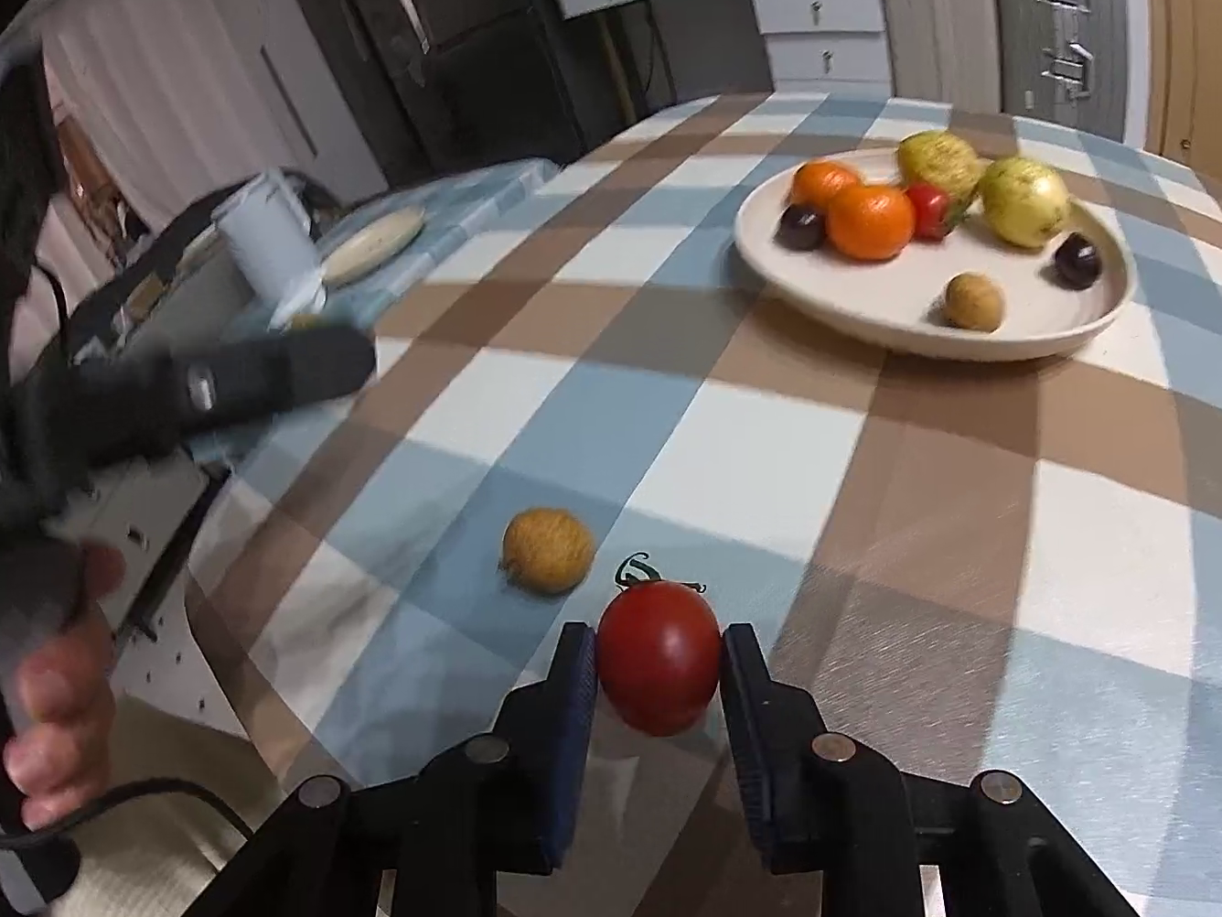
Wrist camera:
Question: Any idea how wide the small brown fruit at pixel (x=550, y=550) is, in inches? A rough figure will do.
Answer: approx. 1 inch

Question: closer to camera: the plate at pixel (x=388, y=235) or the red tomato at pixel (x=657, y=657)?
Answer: the red tomato

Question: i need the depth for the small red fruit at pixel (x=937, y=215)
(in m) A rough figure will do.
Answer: approx. 0.22 meters

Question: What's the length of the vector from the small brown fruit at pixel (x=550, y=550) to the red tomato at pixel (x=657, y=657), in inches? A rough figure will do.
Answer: approx. 2 inches

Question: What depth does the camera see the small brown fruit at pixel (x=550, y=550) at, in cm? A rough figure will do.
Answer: approx. 16 centimeters

